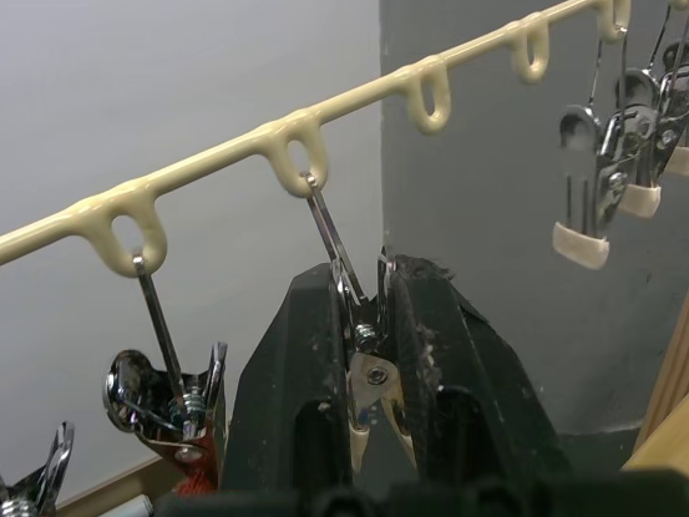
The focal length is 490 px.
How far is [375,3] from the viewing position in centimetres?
85.8

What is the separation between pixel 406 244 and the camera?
0.991 meters

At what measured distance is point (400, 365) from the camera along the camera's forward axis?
8.0 cm

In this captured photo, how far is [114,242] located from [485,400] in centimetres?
8.2

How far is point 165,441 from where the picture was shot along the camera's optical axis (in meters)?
0.115

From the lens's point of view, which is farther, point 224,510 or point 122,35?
point 122,35

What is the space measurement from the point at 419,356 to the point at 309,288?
27 mm

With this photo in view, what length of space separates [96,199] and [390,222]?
2.995 feet

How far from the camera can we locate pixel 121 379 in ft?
0.382

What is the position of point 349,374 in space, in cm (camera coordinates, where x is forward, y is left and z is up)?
(10.0, -0.1, -2.3)

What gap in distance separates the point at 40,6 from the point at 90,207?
2.250ft

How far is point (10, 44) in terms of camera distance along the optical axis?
1.973 ft

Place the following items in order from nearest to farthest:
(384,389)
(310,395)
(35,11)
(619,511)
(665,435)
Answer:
(619,511)
(310,395)
(384,389)
(665,435)
(35,11)

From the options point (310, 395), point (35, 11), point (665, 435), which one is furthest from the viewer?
point (35, 11)

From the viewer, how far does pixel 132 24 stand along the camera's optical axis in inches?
26.38

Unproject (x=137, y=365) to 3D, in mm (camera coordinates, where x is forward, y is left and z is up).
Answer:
(119, 51, -26)

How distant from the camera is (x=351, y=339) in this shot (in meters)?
0.098

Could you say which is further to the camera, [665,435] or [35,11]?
[35,11]

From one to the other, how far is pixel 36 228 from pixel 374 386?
0.076m

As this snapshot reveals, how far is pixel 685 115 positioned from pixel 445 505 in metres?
0.184

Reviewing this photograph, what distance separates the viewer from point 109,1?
64.4 centimetres

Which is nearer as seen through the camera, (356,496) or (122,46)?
(356,496)

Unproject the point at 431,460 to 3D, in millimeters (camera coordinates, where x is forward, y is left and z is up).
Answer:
(69, -12, -29)
